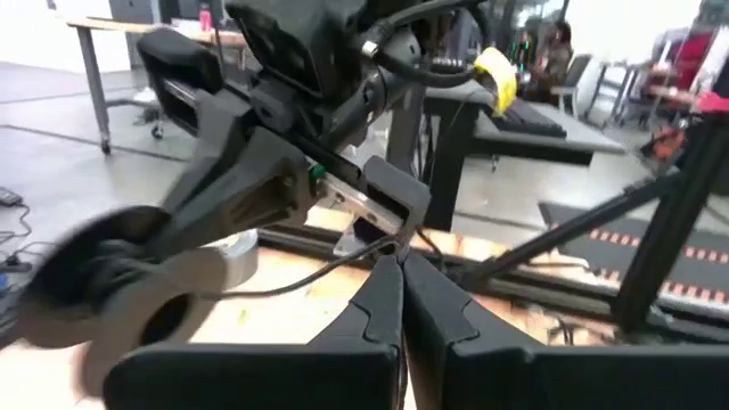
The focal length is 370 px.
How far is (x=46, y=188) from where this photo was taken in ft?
7.37

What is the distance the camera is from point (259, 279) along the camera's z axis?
0.55m

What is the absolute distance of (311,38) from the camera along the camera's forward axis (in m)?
0.15

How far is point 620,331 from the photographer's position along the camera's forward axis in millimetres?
511

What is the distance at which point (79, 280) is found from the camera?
5.14 inches

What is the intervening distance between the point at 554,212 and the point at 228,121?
9.668ft

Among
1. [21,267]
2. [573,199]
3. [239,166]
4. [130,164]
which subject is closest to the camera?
[239,166]

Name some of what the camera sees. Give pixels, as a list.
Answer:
- wire (367,249)

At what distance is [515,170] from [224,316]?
11.480 ft

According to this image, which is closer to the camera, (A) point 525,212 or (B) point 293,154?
(B) point 293,154

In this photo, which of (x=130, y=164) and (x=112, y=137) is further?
(x=112, y=137)

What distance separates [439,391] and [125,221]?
0.13 metres

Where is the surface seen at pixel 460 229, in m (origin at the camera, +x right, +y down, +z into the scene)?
(0.595, 0.134, 2.359)

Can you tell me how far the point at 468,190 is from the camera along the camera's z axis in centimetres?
296.6

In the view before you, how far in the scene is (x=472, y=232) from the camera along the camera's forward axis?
2.32 meters

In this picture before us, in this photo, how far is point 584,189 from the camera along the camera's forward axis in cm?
326.1

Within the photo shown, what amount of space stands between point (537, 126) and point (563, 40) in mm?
3299

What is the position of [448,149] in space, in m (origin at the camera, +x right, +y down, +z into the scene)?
(0.200, -0.146, 0.918)
